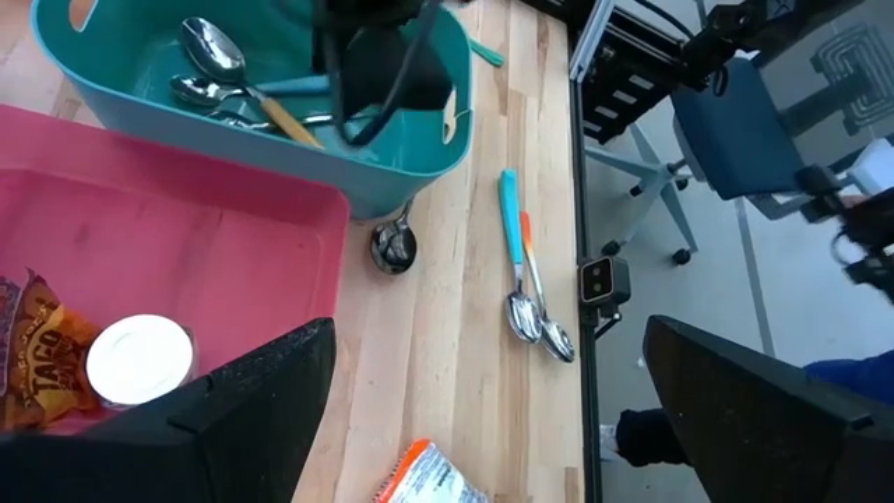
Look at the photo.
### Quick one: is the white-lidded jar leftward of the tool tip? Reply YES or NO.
YES

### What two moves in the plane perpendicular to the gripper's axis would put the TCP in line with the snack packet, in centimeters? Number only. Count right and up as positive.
-20.8, -6.0

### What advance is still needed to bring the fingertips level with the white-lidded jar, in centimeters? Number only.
9.3

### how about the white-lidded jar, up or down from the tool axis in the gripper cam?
down

